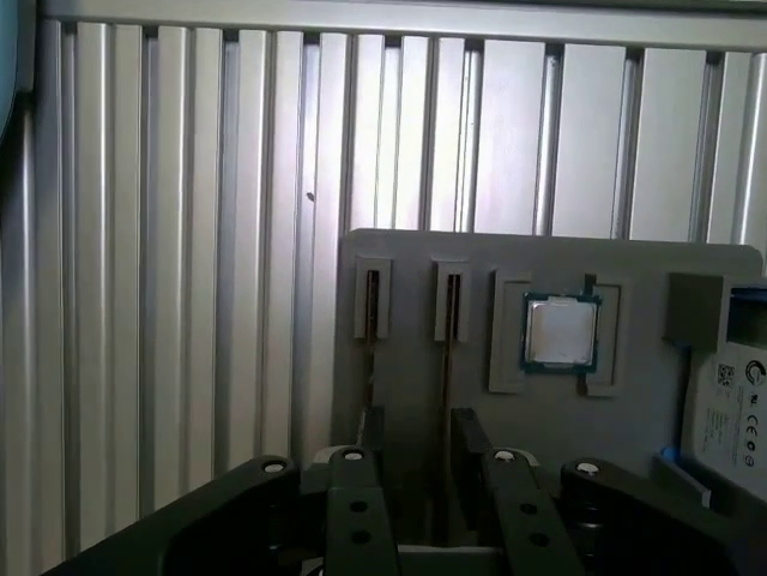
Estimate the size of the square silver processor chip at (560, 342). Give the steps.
Actual size ≈ 3.4 cm
Edge pixels: (559, 369), (562, 297)
Size in the image = √((562 − 559)² + (369 − 297)²) = 72 px
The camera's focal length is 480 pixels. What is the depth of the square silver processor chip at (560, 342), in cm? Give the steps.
Distance from the camera = focal length × actual size / size in the image = 480 × 3.4 / 72 = 22.7 cm
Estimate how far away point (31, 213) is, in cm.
23.7
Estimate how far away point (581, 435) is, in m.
0.235
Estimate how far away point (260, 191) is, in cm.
23.5
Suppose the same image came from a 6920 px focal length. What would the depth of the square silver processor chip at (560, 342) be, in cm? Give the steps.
Distance from the camera = focal length × actual size / size in the image = 6920 × 3.4 / 72 = 326.8 cm
